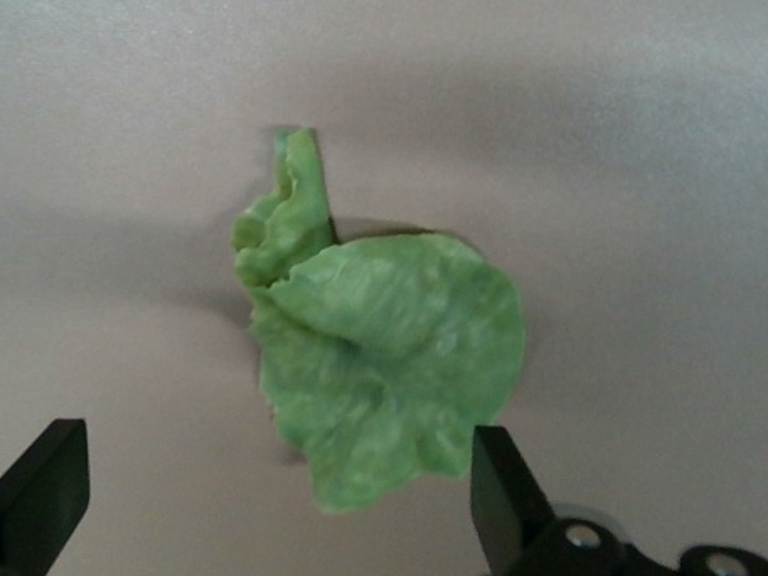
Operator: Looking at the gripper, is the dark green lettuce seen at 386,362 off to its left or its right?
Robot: right
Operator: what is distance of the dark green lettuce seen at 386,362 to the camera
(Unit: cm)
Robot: approx. 23.6 cm
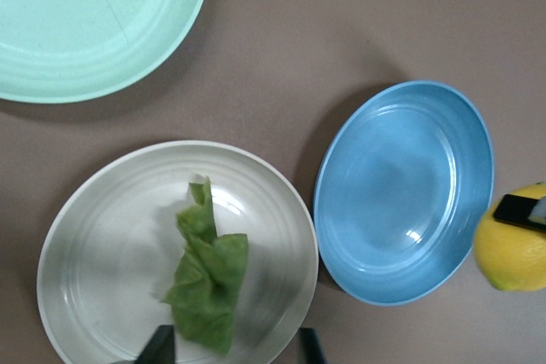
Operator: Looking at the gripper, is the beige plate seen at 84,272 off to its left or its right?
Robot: left
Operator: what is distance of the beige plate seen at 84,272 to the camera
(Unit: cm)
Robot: approx. 23.3 cm
